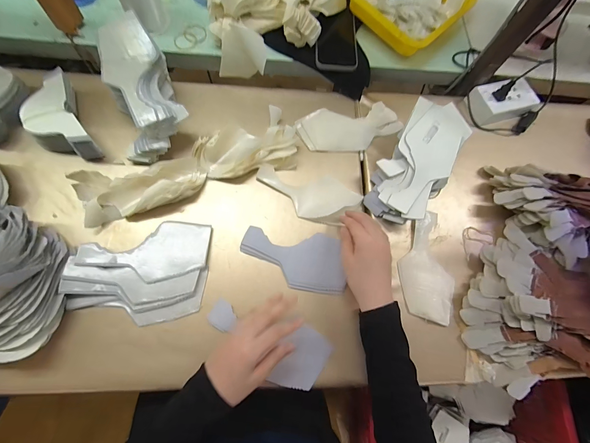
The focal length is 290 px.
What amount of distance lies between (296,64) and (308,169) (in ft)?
0.660

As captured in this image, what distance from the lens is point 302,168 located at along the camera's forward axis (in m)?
0.516

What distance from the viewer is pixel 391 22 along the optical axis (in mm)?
542

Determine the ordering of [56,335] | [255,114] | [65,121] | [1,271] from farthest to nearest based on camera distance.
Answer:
[255,114] > [65,121] > [56,335] > [1,271]

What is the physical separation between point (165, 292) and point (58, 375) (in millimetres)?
170

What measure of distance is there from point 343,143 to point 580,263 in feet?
1.523

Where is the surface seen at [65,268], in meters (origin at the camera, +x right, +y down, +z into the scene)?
(-0.320, 0.066, 0.400)

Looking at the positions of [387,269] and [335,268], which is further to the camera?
[335,268]

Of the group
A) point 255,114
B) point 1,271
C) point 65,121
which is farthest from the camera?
point 255,114

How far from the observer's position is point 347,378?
1.333 ft

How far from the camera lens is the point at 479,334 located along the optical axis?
434mm

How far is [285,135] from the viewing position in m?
0.500

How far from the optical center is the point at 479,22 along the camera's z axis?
60.7 cm

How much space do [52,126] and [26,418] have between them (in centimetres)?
102.4

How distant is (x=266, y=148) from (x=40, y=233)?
1.167ft

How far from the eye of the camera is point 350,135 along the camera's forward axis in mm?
533

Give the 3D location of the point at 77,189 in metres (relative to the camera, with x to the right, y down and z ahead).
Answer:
(-0.337, -0.050, 0.444)

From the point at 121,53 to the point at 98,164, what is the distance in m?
0.179

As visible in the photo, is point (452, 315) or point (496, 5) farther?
point (496, 5)

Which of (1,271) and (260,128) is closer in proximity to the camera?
(1,271)

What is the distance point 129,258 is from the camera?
425 mm

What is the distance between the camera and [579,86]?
1.958 feet

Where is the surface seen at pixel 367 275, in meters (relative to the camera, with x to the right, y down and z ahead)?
(0.099, 0.074, 0.393)
